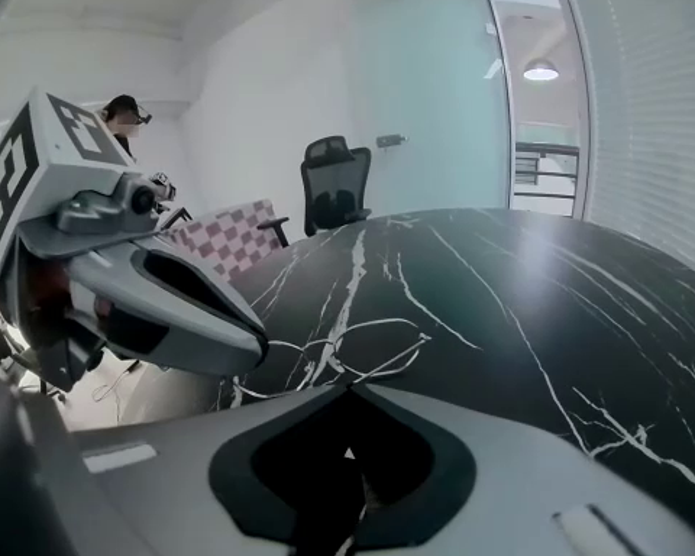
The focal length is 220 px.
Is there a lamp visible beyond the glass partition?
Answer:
Yes, a lamp is visible beyond the glass partition.
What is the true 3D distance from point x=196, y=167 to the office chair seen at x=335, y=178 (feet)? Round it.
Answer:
Straight line: 6 feet.
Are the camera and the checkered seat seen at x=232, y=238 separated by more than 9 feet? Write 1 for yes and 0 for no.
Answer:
0
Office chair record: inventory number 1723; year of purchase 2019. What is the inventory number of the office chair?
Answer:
The inventory number of the office chair is 1723.
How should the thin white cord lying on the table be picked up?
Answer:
Pinch it gently, avoiding tangles.
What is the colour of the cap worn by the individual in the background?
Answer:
Black.
